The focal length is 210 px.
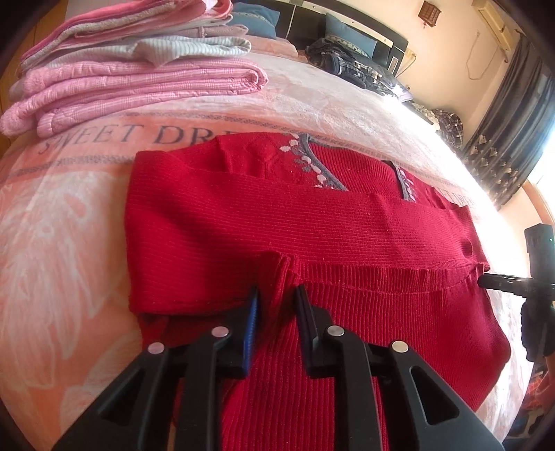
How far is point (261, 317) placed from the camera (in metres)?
0.108

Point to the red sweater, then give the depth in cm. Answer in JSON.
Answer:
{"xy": [278, 226], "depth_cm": 15.8}

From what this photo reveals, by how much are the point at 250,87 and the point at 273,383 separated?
42.2 cm

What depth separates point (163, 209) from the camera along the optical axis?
133 mm

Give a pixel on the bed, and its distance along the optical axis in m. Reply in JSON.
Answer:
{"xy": [312, 104], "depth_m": 0.378}

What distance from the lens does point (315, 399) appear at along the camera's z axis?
0.317 ft

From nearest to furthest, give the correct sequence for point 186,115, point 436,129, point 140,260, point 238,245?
point 140,260, point 238,245, point 186,115, point 436,129

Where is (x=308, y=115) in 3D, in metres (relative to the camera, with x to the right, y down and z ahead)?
(0.055, -0.210, 0.327)

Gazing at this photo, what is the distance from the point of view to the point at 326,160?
9.53 inches

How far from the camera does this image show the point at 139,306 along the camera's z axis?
0.094 m

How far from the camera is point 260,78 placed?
0.315 meters

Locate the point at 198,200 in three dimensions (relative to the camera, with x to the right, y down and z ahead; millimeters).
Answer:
(-57, -26, 147)

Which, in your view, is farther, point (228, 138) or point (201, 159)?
point (228, 138)

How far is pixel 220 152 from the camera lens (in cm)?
19.3

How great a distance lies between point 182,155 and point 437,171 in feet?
1.846

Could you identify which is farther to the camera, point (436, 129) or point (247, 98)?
point (436, 129)

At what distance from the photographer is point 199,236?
0.438 ft

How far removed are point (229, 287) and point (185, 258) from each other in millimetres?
33

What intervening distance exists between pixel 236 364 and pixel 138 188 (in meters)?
0.139
